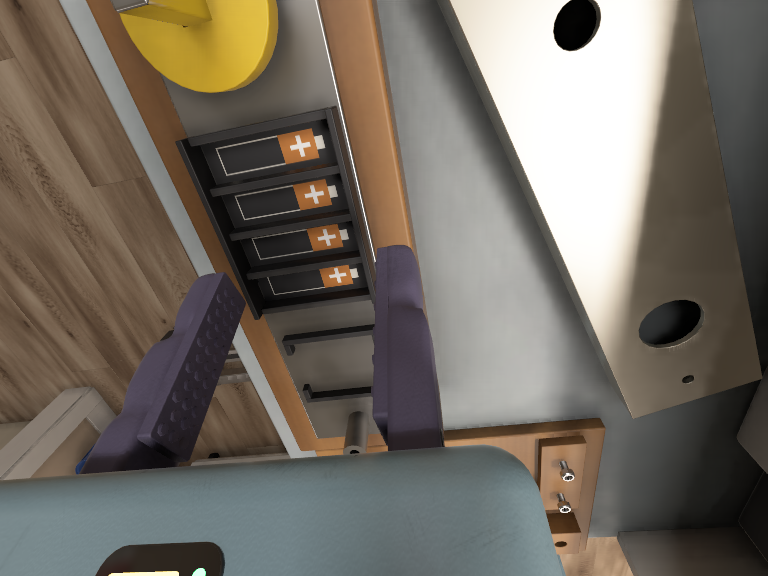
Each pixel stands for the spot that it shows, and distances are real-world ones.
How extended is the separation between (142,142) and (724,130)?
271mm

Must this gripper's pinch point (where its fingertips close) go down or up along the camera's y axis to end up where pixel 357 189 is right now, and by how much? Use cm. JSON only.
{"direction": "up", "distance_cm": 3.1}

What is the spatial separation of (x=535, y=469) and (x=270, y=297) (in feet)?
0.786

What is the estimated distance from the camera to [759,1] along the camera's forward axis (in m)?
0.141

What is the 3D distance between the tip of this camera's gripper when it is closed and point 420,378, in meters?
0.049

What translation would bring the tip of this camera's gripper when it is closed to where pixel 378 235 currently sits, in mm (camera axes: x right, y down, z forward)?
(-1, -15, 37)

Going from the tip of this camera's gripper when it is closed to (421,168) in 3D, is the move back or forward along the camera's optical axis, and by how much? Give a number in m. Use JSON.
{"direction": "forward", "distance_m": 0.061}

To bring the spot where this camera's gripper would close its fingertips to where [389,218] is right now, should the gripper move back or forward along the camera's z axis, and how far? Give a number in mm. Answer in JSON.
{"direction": "forward", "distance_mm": 33}

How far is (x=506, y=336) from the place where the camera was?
0.229m

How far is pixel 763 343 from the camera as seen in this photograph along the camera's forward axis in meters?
0.222

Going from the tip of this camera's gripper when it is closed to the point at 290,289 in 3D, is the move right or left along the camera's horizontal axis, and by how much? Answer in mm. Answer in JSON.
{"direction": "left", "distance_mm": 41}

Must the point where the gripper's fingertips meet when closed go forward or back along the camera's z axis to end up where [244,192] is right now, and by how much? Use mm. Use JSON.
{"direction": "forward", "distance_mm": 27}

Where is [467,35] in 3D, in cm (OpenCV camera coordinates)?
(2.9, -8.8, 12.8)

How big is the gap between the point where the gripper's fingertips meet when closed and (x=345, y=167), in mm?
38

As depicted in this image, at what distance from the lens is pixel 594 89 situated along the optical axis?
0.442ft

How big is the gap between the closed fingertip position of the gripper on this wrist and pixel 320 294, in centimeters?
5.7

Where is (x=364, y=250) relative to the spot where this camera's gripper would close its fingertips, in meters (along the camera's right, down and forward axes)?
(-0.006, -0.008, 0.025)

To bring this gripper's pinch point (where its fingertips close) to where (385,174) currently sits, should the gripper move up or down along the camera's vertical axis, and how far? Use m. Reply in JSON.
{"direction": "up", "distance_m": 0.037}

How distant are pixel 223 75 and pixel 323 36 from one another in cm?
3.5

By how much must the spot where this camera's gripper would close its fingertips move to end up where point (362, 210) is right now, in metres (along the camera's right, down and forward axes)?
(-0.007, -0.024, 0.028)
